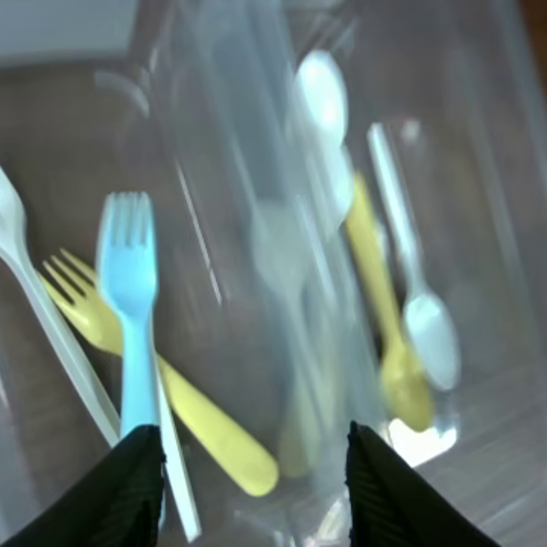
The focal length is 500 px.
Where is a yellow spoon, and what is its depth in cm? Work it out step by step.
Pixel: (403, 382)
Edge pixels: (352, 198), (417, 429)
Apparent span = sqrt((417 - 352)^2 + (429 - 198)^2) = 240 px
True span ≈ 14.0 cm
Depth = focal length * true span / apparent span = 500 * 14.0 / 240 = 29.2 cm
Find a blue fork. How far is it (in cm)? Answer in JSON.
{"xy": [126, 236], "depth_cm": 22.6}
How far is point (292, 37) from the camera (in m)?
0.30
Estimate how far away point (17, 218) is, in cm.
22.5
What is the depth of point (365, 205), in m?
0.28
